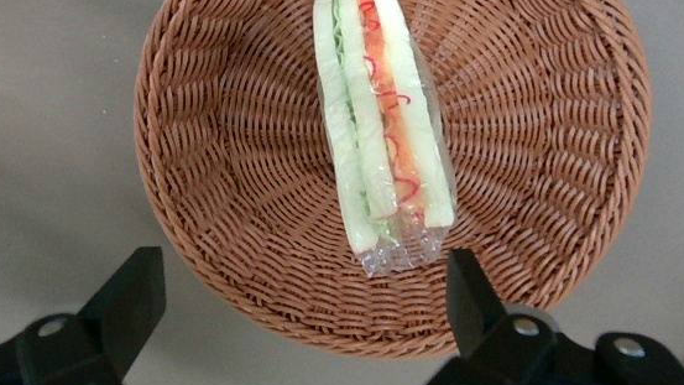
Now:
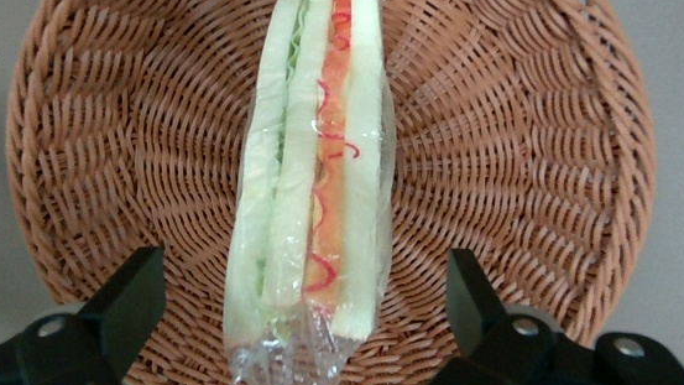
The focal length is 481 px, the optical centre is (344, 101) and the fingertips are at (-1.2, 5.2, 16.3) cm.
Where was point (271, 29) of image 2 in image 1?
[316, 29]
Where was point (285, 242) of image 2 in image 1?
[377, 170]
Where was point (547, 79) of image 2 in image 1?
[542, 9]
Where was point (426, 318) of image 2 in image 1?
[497, 230]
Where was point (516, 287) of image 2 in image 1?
[565, 183]
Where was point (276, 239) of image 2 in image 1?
[370, 171]
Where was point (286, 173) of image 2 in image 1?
[362, 127]
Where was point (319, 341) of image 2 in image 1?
[420, 232]
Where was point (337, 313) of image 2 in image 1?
[426, 211]
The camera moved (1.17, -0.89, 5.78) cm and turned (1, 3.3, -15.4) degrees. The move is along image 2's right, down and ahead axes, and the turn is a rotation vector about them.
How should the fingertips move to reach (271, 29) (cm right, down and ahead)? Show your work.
Match in image 1: (316, 29)
Lens distortion: small
Without the rotation = (316, 29) rotated by (-1, -3.3, 15.4) degrees = (308, 29)
Shift in x = 308 − 271 = 37 px
Pixels from centre = 308 − 344 = -36 px
Depth = (focal length × move right − pixels from centre × move ahead) ÷ shift = (481 × 1.17 − (-36) × 5.78) ÷ 37 = (562.77 − (-208.08)) ÷ 37 = 770.85 ÷ 37 = 20.8 cm
Right of the camera = (x − centre x) × depth ÷ focal length = (271 − 344) × 20.8 ÷ 481 = -3.2 cm
Down from the camera = (y − centre y) × depth ÷ focal length = (29 − 101) × 20.8 ÷ 481 = -3.1 cm
From the fingertips = (right, down, depth) − fingertips = (-3.2, -3.1, 20.8) − (-1.2, 5.2, 16.3) = (-2.0, -8.3, 4.5) cm
Between the fingers? no
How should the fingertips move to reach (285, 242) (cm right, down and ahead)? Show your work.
Match in image 1: (377, 170)
Lens distortion: small
Without the rotation = (377, 170) rotated by (-1, -3.3, 15.4) degrees = (329, 181)
Shift in y = 181 − 242 = -61 px
Pixels from centre = 181 − 101 = 80 px
Depth = (focal length × move down − pixels from centre × move ahead) ÷ shift = (481 × (-0.89) − 80 × 5.78) ÷ (-61) = (-428.09 − 462.4) ÷ (-61) = -890.49 ÷ (-61) = 14.6 cm
Right of the camera = (x − centre x) × depth ÷ focal length = (285 − 344) × 14.6 ÷ 481 = -1.8 cm
Down from the camera = (y − centre y) × depth ÷ focal length = (242 − 101) × 14.6 ÷ 481 = 4.3 cm
From the fingertips = (right, down, depth) − fingertips = (-1.8, 4.3, 14.6) − (-1.2, 5.2, 16.3) = (-0.6, -0.9, -1.7) cm
Between the fingers? maybe
